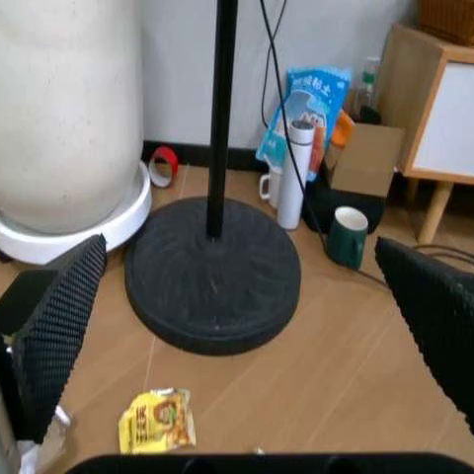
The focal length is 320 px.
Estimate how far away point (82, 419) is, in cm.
54.7
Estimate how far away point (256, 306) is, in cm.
66.8
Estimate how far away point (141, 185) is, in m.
0.853
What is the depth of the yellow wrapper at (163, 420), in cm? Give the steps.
Real span: about 12.7 cm
Opposite edges: (117, 425), (193, 417)
Apparent span = sqrt((193 - 117)^2 + (425 - 417)^2) = 76 px
Distance from the camera = focal length * real span / apparent span = 320 * 12.7 / 76 = 53.5 cm
